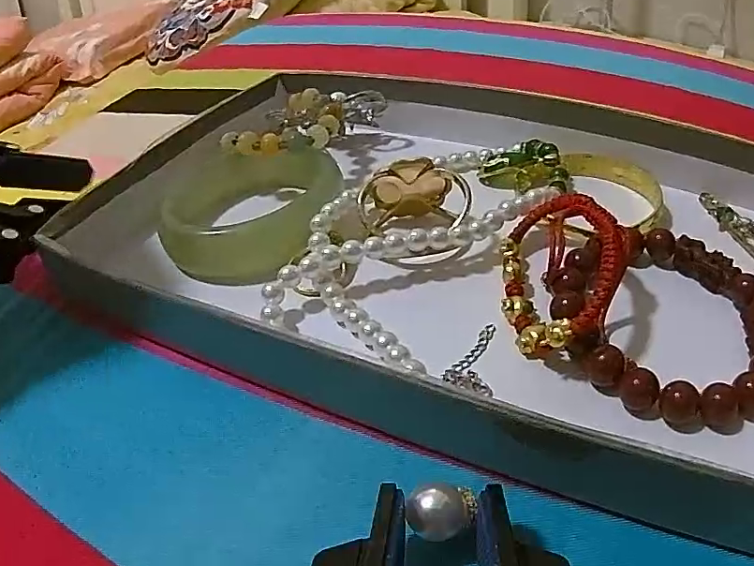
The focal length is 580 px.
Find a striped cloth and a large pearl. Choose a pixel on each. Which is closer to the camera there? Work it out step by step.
Striped cloth: at (38, 486), depth ~ 14.6 cm
Large pearl: at (439, 512), depth ~ 12.2 cm
Compare the depths: 12.2 < 14.6
Answer: large pearl
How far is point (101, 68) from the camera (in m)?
1.029
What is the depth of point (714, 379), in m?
0.158
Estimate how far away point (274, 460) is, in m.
0.151
